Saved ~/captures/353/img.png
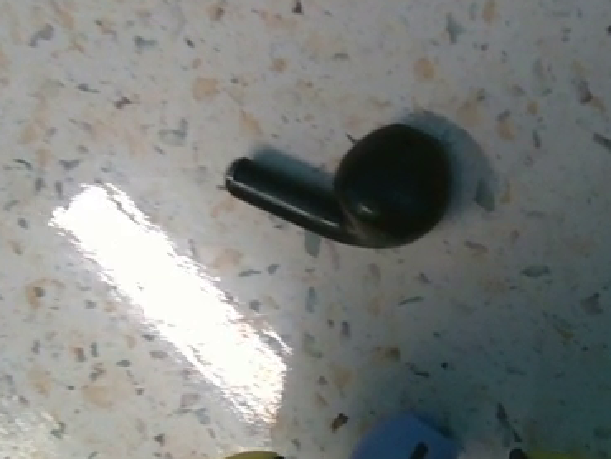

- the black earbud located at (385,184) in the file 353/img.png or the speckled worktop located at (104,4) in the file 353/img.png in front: The black earbud
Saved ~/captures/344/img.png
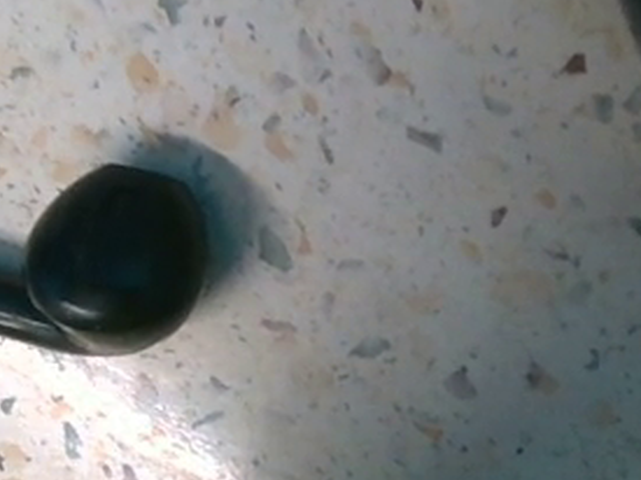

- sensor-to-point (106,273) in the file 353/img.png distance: 11.2cm
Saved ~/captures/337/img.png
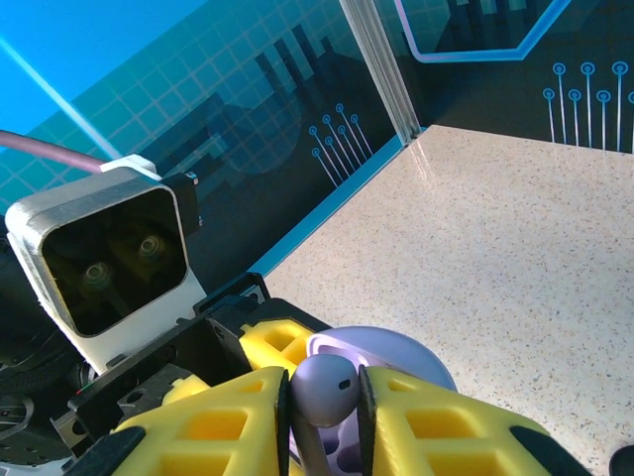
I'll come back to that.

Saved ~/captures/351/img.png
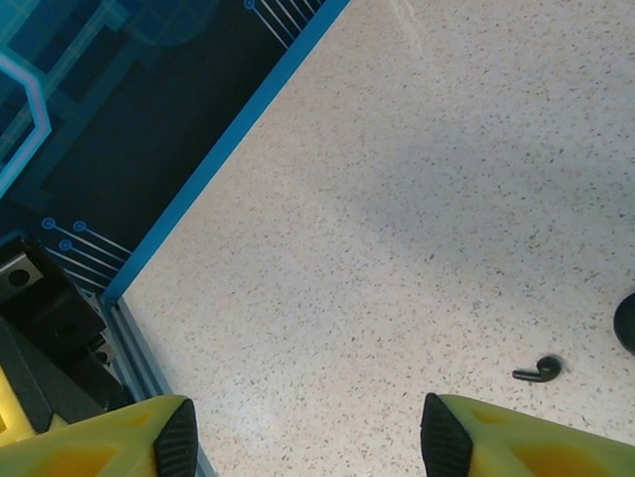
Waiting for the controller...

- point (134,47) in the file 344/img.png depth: 8.8cm
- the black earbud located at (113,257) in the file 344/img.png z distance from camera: 8.0cm
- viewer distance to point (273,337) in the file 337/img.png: 14.0cm
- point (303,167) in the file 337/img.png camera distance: 78.6cm
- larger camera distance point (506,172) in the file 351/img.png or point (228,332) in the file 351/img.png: Point (228,332) in the file 351/img.png
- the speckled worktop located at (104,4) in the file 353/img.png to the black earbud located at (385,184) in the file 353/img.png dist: 5.4cm
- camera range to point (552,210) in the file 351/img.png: 38.4cm
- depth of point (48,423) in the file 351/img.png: 10.3cm
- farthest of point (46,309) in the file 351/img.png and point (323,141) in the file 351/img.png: Point (323,141) in the file 351/img.png
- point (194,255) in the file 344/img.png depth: 8.3cm
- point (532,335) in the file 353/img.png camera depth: 9.0cm
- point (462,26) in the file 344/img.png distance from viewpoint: 7.9cm
